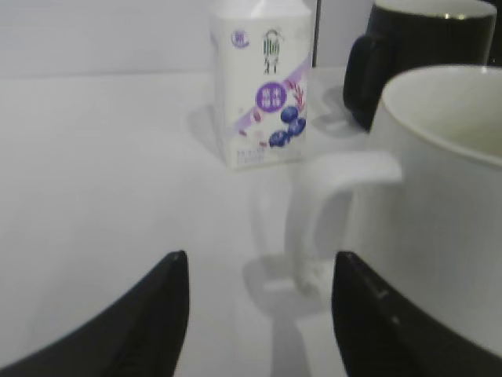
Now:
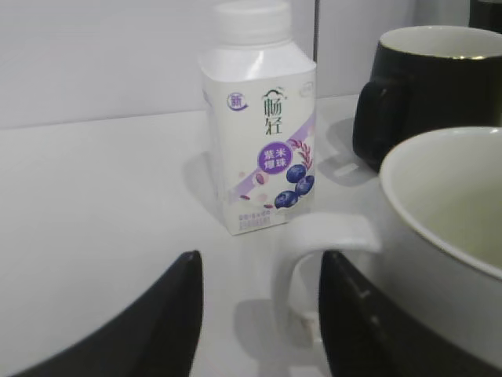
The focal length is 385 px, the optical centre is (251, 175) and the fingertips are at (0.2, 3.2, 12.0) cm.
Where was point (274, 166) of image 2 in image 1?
[270, 105]
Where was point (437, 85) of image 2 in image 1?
[422, 42]
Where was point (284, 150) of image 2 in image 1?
[279, 90]
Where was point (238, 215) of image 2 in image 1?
[236, 151]
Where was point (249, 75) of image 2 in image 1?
[253, 13]
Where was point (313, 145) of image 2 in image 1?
[306, 89]
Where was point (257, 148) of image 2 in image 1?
[256, 86]
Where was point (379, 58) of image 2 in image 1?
[373, 17]
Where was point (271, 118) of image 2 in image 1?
[269, 58]
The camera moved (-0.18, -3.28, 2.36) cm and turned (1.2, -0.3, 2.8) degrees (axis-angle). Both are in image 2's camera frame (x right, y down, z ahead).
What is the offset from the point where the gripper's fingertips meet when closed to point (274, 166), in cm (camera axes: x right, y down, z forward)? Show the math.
In image 1: (270, 105)
Lens distortion: small
Without the rotation = (270, 105) rotated by (-1.2, 0.3, -2.8) degrees = (269, 112)
Shift in y = 112 - 166 = -54 px
Pixels from centre = 112 - 175 = -63 px
Depth = (focal length * move down - pixels from centre * move ahead) / shift = (385 * (-3.28) - (-63) * 2.36) / (-54) = (-1262.8 - (-148.68)) / (-54) = -1114.12 / (-54) = 20.6 cm
Right of the camera = (x - centre x) * depth / focal length = (274 - 251) * 20.6 / 385 = 1.2 cm
Down from the camera = (y - centre y) * depth / focal length = (166 - 175) * 20.6 / 385 = -0.5 cm
Offset = (right, down, depth) - fingertips = (1.2, -0.5, 20.6) - (0.2, 3.2, 12.0) = (1.0, -3.7, 8.6) cm
If I closed now, would that point be between the fingertips? no
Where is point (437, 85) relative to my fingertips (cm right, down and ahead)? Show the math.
In image 1: (422, 42)
Lens distortion: small
Without the rotation = (422, 42) rotated by (-1.2, 0.3, -2.8) degrees = (417, 42)
Shift in y = 42 - 85 = -43 px
Pixels from centre = 42 - 175 = -133 px
Depth = (focal length * move down - pixels from centre * move ahead) / shift = (385 * (-3.28) - (-133) * 2.36) / (-43) = (-1262.8 - (-313.88)) / (-43) = -948.92 / (-43) = 22.1 cm
Right of the camera = (x - centre x) * depth / focal length = (437 - 251) * 22.1 / 385 = 10.7 cm
Down from the camera = (y - centre y) * depth / focal length = (85 - 175) * 22.1 / 385 = -5.2 cm
Offset = (right, down, depth) - fingertips = (10.7, -5.2, 22.1) - (0.2, 3.2, 12.0) = (10.5, -8.4, 10.1) cm
If I closed now, would that point be between the fingertips? no
